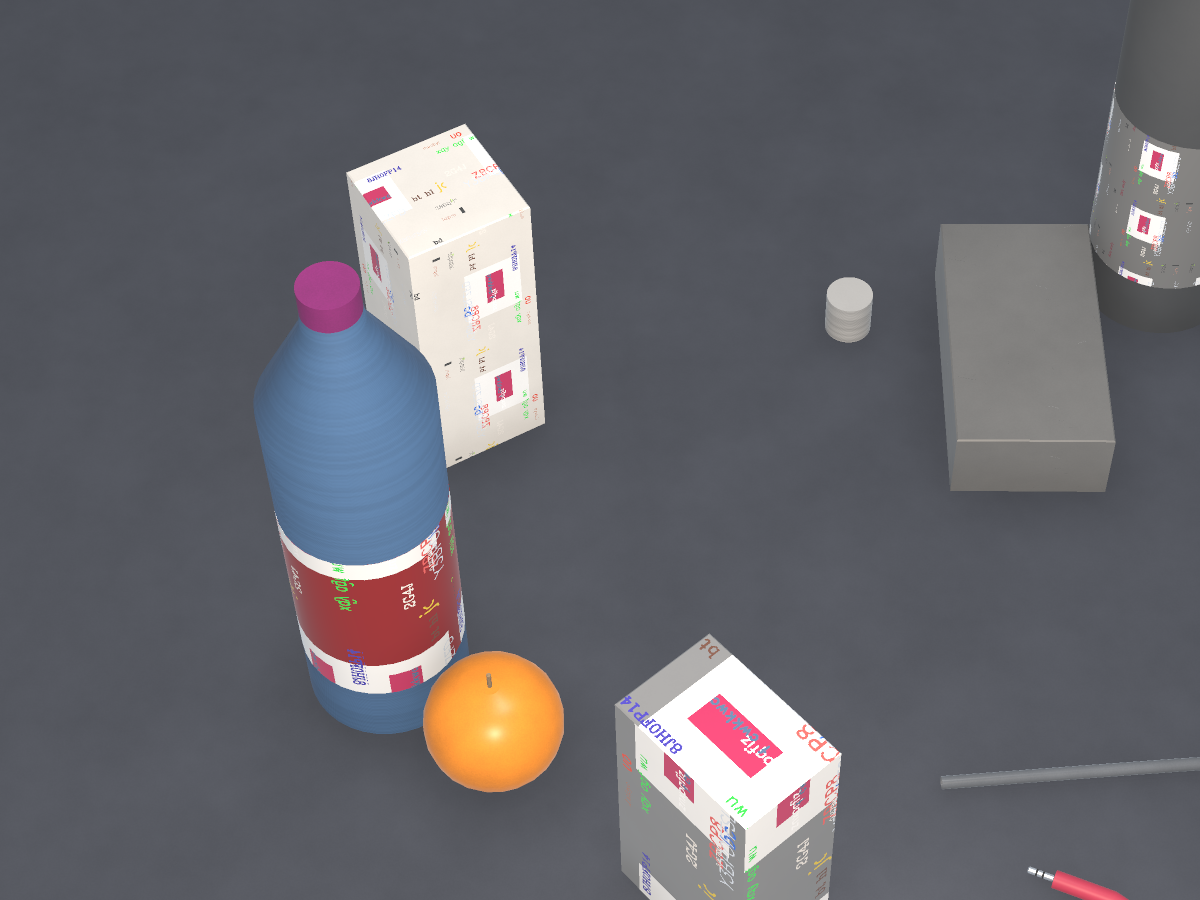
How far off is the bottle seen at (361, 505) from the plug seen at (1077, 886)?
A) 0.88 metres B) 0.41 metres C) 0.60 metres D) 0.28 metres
B
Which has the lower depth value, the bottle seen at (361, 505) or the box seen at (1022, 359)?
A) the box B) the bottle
B
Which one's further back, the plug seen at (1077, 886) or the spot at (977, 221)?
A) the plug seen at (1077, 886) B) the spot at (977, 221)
B
